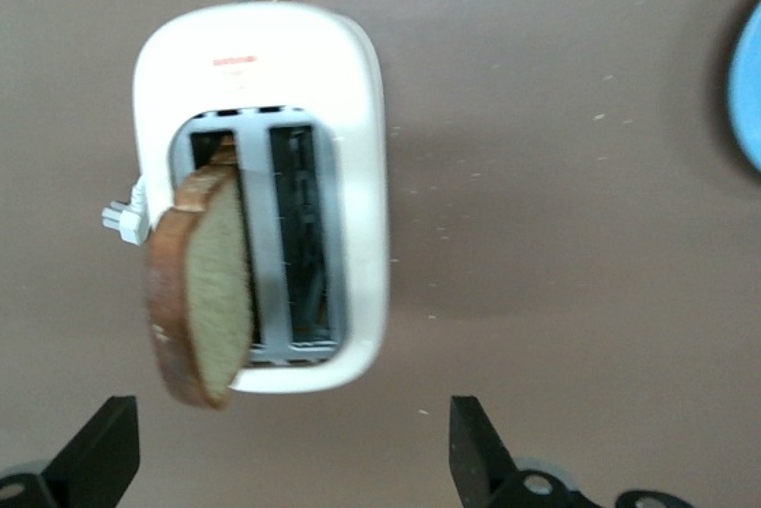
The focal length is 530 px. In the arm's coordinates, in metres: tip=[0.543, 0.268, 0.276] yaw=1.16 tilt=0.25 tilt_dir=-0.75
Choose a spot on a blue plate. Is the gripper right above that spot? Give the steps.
Blue plate: at (738, 90)
Where the gripper would land: (329, 247)
Error right in the picture ≈ 0.286 m
Error up in the picture ≈ 0.066 m
Picture right, in the arm's axes = (cos(yaw), sin(yaw)) = (cos(1.16), sin(1.16)) = (0.399, 0.917)
Picture up, in the arm's axes = (-sin(yaw), cos(yaw)) = (-0.917, 0.399)
Move = error right × picture right + error up × picture up = 0.286 × (0.399, 0.917) + 0.066 × (-0.917, 0.399) = (0.054, 0.289) m
Goal = tip + move = (0.543, 0.268) + (0.054, 0.289) = (0.597, 0.557) m
Length of the move = √(0.054² + 0.289²) = 0.294 m
Lined up (within 0.02 m)? 0.294 ≥ 0.02, so no
